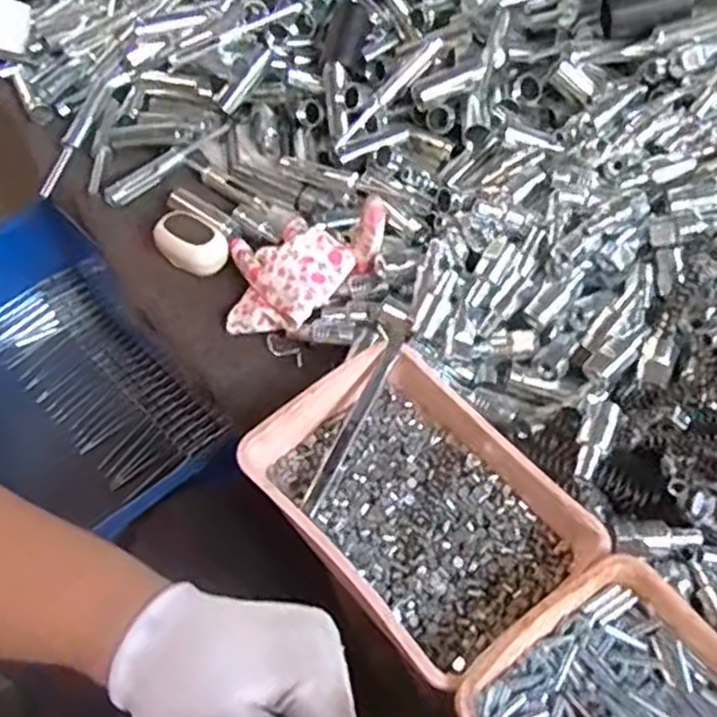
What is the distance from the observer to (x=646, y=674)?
0.397m

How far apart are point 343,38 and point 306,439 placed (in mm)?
380

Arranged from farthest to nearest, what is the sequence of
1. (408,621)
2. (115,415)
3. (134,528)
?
(115,415)
(134,528)
(408,621)

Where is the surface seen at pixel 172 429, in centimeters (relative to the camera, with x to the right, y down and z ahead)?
(-21.1, 8.0, 82.3)

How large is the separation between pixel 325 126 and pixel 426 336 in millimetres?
271

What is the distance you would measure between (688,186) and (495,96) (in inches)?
7.88

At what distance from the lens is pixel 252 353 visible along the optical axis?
562 mm

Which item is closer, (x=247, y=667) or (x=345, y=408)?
(x=247, y=667)

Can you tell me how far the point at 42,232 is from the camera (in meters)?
0.842

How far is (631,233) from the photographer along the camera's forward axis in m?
0.515

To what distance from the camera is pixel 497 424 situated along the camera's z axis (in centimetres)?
48.6

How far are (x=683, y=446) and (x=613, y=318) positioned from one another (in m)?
0.096

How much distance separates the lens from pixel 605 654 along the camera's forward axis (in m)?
0.404

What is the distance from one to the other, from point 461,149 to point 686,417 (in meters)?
0.305

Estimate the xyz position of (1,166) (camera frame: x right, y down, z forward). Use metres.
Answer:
(-0.819, -0.441, 1.666)

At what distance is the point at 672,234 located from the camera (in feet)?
1.632

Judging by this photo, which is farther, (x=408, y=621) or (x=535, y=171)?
(x=535, y=171)

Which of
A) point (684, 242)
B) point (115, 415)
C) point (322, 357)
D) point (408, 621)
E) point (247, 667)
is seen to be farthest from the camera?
point (115, 415)

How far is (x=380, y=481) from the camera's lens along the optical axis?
0.484 metres

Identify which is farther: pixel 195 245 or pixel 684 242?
pixel 195 245

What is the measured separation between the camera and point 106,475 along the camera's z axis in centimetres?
81.2

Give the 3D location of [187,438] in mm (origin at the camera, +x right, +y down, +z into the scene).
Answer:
(-191, 89, 812)

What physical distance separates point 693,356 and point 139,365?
24.58 inches
